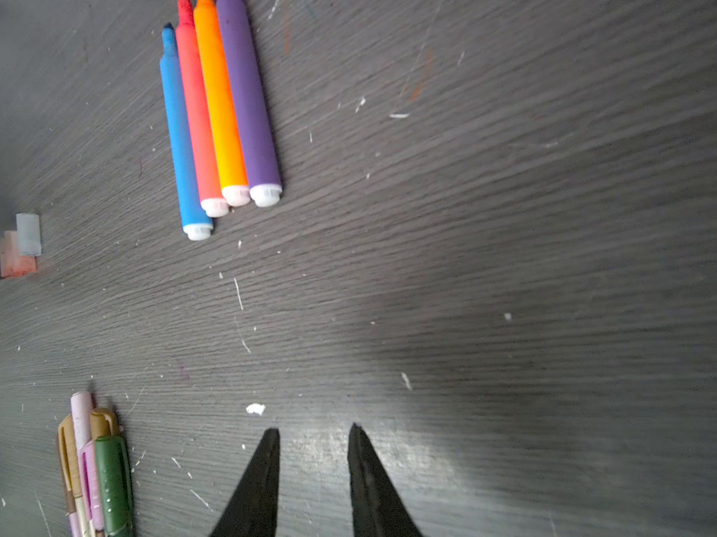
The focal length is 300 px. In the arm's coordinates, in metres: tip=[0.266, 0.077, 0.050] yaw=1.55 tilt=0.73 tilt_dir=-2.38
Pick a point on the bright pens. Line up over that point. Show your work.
Bright pens: pixel (221, 116)
Where the gripper would land: (363, 400)
Error right in the picture ≈ -0.065 m
Error up in the picture ≈ 0.124 m
Picture right, in the arm's axes = (cos(yaw), sin(yaw)) = (cos(1.55), sin(1.55)) = (0.021, 1.000)
Picture up, in the arm's axes = (-sin(yaw), cos(yaw)) = (-1.000, 0.021)
Move = error right · picture right + error up · picture up = -0.065 · (0.021, 1.000) + 0.124 · (-1.000, 0.021) = (-0.125, -0.062) m
New position = tip + move = (0.266, 0.077) + (-0.125, -0.062) = (0.141, 0.015) m
Length of the move = √((-0.125)² + (-0.062)²) = 0.140 m
Lined up already (within 0.02 m)? 0.140 ≥ 0.02, so no
